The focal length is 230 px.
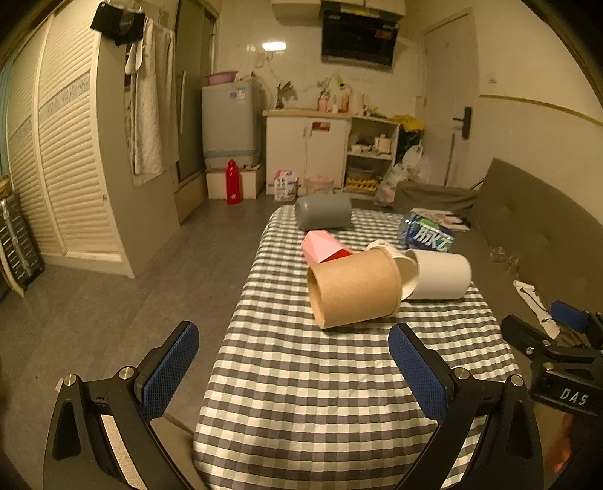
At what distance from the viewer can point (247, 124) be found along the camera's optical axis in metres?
1.63

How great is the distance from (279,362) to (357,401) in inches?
3.46

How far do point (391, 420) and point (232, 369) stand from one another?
16.0cm

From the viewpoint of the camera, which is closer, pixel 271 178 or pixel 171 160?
pixel 171 160

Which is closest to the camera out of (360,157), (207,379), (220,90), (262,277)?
(262,277)

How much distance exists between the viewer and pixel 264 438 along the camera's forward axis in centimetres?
15.0

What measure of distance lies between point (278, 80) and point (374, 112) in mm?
983

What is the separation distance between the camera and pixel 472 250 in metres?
0.80

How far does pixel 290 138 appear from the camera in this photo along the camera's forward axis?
70.27 inches

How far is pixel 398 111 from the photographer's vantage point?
1841mm

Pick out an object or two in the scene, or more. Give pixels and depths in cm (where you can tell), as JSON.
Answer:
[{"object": "red bottle", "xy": [233, 182], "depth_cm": 181.0}, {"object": "pink cup", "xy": [322, 247], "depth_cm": 30.2}, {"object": "brown cup", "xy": [354, 288], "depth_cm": 21.6}, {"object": "grey cup", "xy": [323, 212], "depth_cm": 42.7}, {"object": "washer", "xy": [230, 124], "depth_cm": 162.6}, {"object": "louvred wardrobe", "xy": [63, 158]}]

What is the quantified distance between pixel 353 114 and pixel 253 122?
0.87m

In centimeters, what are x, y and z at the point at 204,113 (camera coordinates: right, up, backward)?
(-73.1, 120.8, -156.2)

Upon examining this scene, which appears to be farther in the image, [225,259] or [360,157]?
[360,157]

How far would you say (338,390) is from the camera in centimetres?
19.1

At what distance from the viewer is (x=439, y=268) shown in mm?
259

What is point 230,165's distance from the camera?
5.698ft

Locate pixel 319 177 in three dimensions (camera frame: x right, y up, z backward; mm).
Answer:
(224, 682, -1880)
